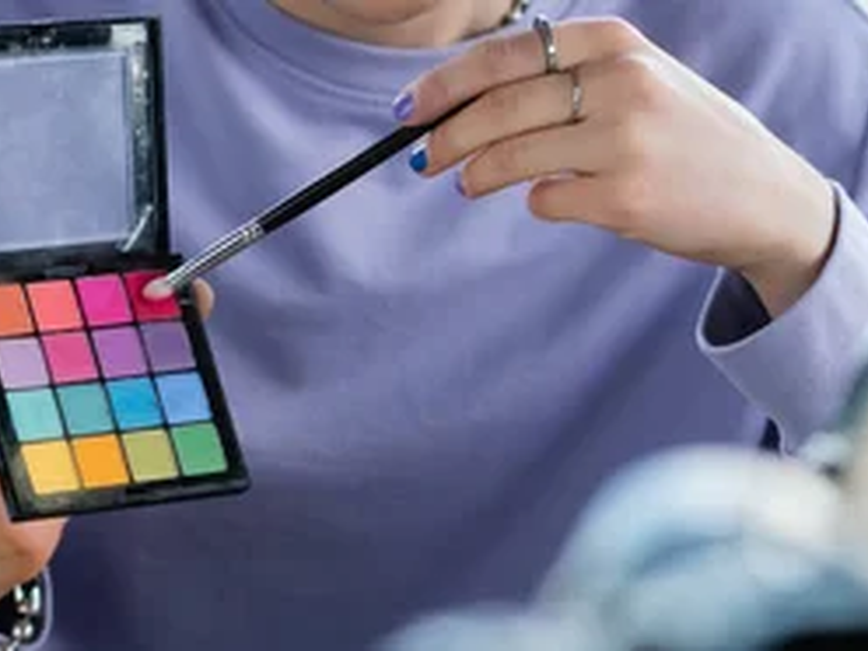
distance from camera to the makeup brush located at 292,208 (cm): 161.2
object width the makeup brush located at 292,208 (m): 0.007
